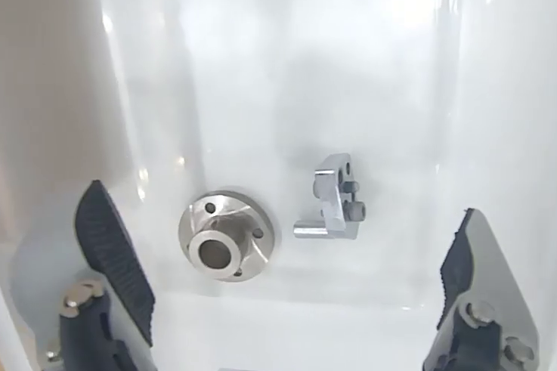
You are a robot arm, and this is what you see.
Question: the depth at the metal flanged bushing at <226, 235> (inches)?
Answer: Approximately 7.6 in.

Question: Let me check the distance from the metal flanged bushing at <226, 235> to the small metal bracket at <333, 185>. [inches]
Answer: Approximately 2.5 in.

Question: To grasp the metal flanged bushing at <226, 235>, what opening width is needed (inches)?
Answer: Approximately 1.9 in.

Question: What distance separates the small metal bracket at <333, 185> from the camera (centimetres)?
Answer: Approximately 17.2 cm.

